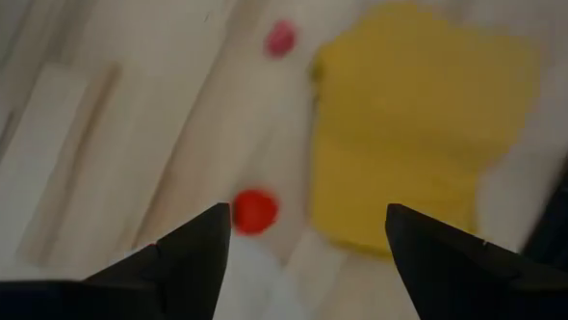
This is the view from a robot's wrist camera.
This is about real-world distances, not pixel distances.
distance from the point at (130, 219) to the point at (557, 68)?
412 mm
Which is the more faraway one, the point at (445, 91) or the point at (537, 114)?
the point at (537, 114)
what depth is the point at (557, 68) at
284 mm
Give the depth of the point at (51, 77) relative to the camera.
272 mm
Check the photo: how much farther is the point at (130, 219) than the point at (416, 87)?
39 mm
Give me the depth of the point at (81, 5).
269 mm
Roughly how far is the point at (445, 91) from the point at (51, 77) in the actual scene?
333 mm
